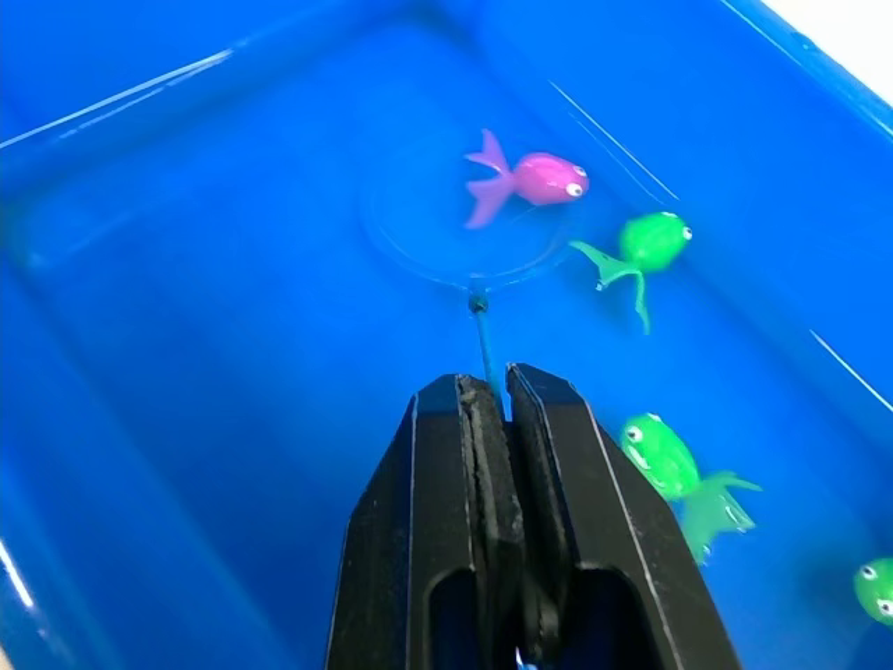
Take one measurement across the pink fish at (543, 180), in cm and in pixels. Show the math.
Physical size ≈ 3.2 cm
Opposite edges: (487, 179), (587, 181)
Size in the image = √((587 − 487)² + (181 − 179)²) = 100 px
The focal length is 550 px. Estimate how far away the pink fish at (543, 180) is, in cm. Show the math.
Distance = focal length × physical size ÷ size in the image = 550 × 3.2 ÷ 100 = 17.6 cm
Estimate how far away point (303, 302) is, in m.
0.155
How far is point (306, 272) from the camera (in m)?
0.159
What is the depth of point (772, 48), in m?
0.139
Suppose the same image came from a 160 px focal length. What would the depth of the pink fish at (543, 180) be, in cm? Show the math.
Distance = focal length × physical size ÷ size in the image = 160 × 3.2 ÷ 100 = 5.1 cm
